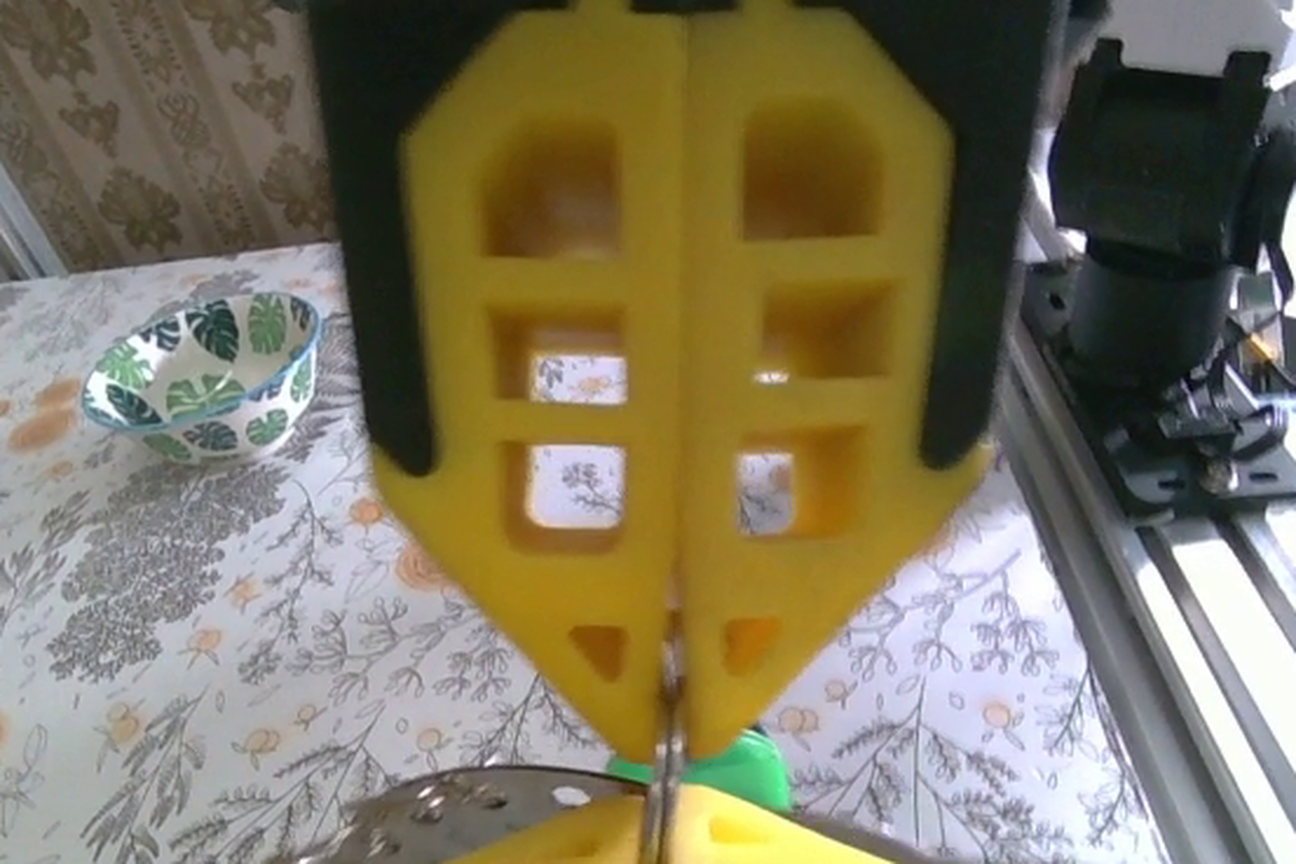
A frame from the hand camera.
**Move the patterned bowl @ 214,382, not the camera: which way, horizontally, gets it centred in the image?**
Right.

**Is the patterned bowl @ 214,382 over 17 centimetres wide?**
No.

